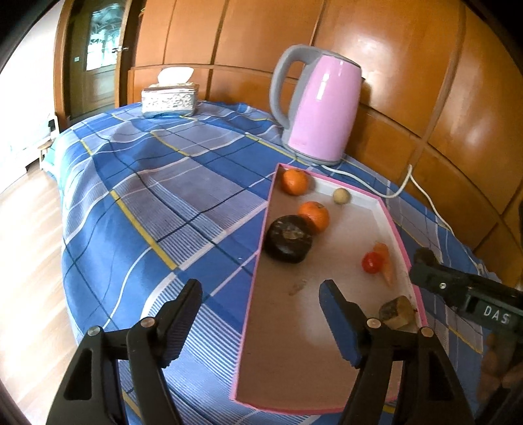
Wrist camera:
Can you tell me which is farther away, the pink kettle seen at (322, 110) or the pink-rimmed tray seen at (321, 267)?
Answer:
The pink kettle.
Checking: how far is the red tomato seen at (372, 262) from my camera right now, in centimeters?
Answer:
20.0 centimeters.
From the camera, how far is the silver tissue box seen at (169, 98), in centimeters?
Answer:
45.5 centimeters.
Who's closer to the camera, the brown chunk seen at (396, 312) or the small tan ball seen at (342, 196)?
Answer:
The brown chunk.
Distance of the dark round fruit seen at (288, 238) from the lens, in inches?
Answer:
7.6 inches.
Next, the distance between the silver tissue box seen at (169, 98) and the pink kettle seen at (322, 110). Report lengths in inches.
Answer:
17.1 inches.
